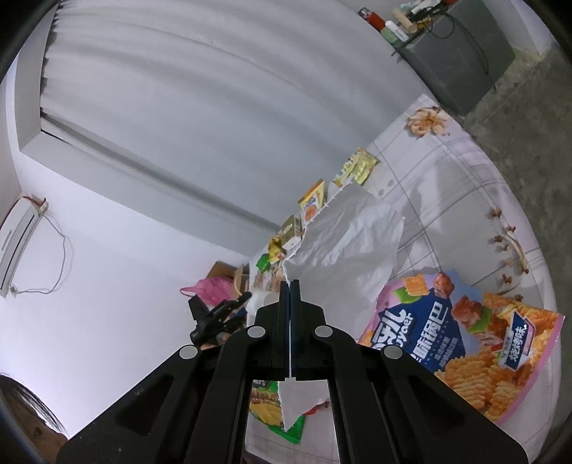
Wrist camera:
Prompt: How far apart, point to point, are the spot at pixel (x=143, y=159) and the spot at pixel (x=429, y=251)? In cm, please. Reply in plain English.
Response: Approximately 140.5 centimeters.

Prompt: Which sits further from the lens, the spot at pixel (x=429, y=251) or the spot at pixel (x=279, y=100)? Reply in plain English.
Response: The spot at pixel (x=279, y=100) is more distant.

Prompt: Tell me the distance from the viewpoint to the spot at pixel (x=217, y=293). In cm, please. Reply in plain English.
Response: Looks like 134.5 centimeters.

